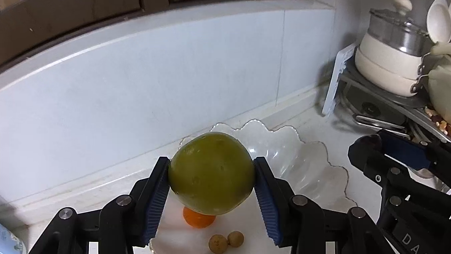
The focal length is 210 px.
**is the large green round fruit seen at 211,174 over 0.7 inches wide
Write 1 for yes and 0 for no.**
1

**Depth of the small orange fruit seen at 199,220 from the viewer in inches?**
roughly 9.8 inches

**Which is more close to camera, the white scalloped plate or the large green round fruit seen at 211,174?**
the large green round fruit

